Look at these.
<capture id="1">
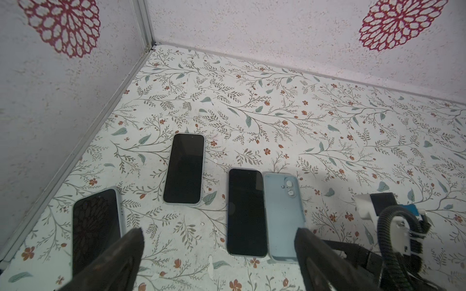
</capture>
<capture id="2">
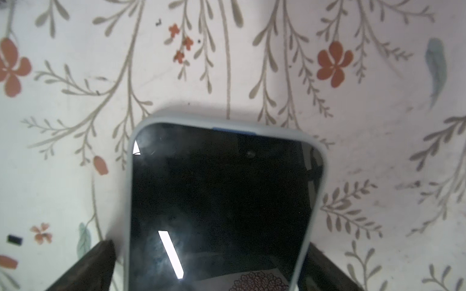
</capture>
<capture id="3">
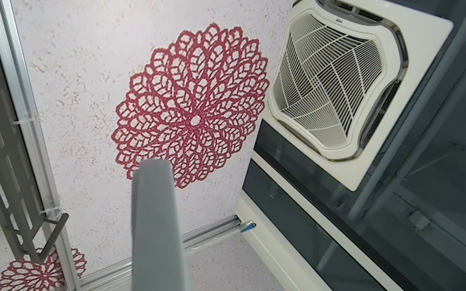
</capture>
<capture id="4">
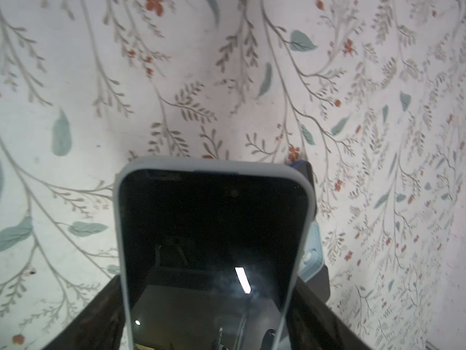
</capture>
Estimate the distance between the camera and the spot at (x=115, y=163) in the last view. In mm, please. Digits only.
121

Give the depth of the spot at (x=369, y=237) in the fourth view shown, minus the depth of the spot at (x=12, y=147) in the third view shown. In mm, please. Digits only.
-81

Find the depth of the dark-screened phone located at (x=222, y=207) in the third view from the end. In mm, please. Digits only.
81

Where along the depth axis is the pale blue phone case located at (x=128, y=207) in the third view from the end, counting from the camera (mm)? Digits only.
76

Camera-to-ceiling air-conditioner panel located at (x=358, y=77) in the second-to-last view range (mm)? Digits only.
1916

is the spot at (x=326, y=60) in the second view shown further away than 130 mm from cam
no

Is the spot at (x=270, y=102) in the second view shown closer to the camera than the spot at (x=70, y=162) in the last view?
yes

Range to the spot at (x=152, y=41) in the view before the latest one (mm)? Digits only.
526

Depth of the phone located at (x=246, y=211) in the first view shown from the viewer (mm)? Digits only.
310

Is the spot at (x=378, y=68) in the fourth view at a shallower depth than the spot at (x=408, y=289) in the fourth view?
yes

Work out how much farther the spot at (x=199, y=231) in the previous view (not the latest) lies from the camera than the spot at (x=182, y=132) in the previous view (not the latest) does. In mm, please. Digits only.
276

